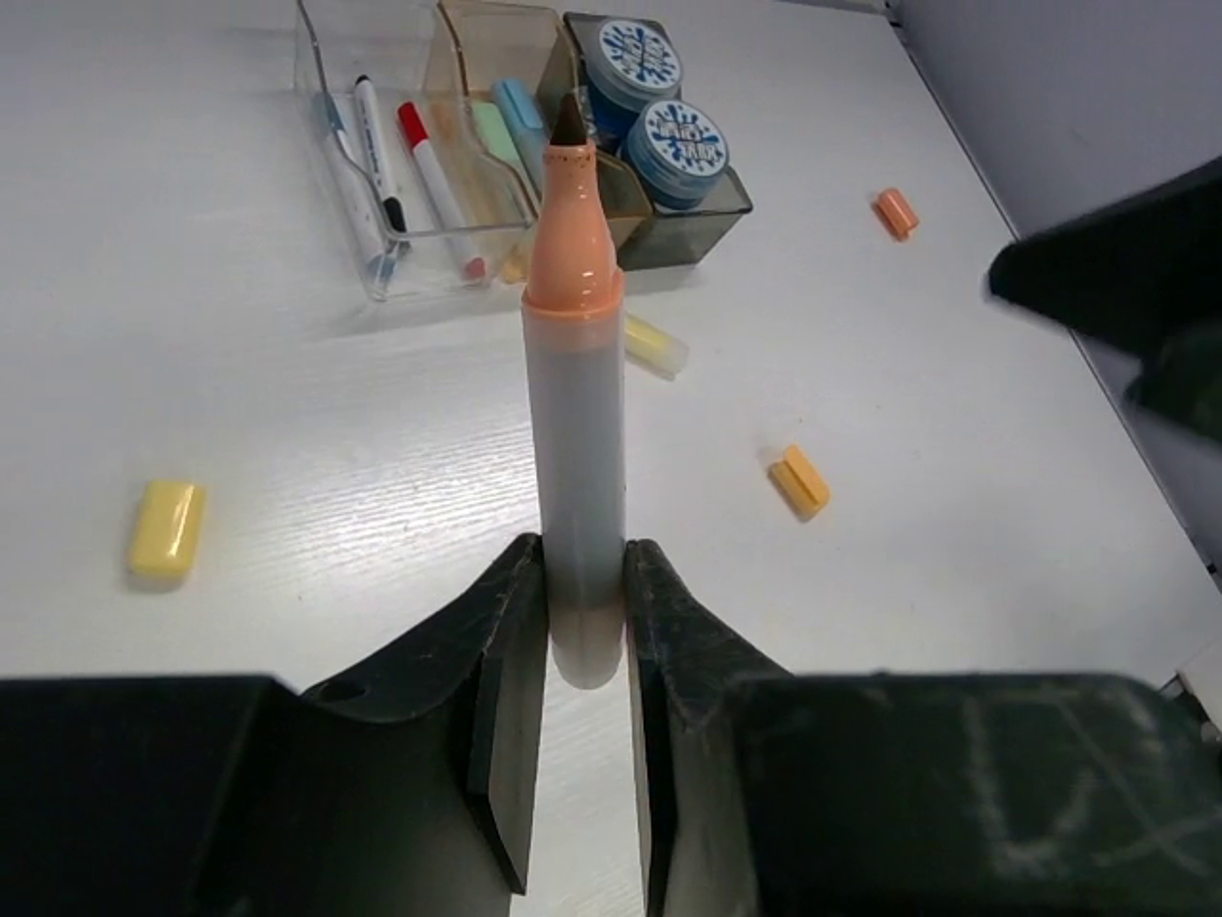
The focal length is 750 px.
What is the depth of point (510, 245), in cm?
41.4
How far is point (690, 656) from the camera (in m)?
0.09
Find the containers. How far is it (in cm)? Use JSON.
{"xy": [501, 56], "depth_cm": 47.5}
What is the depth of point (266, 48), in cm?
44.5
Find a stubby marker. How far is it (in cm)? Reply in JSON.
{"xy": [579, 438], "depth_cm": 12.0}
